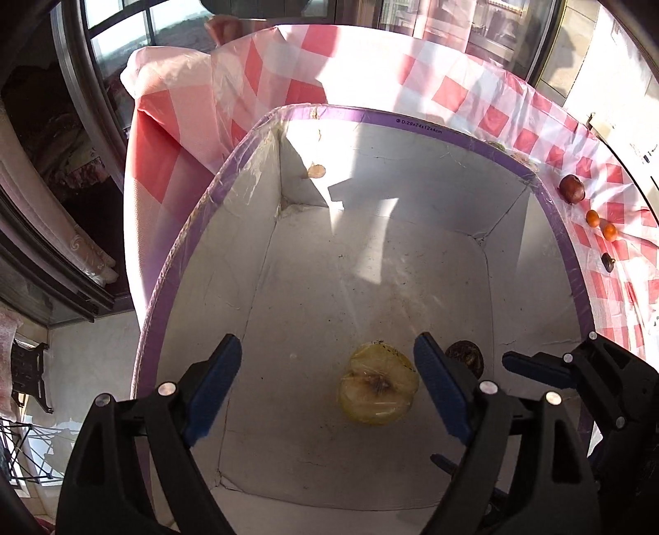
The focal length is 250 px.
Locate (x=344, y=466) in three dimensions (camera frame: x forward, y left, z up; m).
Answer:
(0.160, -0.013, -0.157)

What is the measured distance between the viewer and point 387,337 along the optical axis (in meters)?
0.213

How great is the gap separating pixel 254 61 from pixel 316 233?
0.710ft

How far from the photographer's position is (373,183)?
0.238 meters

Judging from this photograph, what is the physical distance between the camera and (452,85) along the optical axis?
30.2 centimetres

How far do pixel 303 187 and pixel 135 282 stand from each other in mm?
186

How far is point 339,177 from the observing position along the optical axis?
0.238 meters

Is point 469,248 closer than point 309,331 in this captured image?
No

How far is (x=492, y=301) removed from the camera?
23.1 cm

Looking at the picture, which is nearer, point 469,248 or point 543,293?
point 543,293

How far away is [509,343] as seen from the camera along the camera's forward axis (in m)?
0.191

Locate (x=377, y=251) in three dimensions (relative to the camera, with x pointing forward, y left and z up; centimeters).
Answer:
(25.1, -5.0, 1.9)

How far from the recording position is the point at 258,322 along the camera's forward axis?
8.33 inches

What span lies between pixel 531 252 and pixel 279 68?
0.369 m

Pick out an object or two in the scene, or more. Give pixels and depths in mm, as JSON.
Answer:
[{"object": "box", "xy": [412, 124], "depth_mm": 178}, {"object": "checked cloth", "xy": [474, 91], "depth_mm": 301}]

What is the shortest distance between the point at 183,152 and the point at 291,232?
0.142 metres

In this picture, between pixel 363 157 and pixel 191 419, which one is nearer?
pixel 191 419

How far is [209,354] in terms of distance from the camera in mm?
148
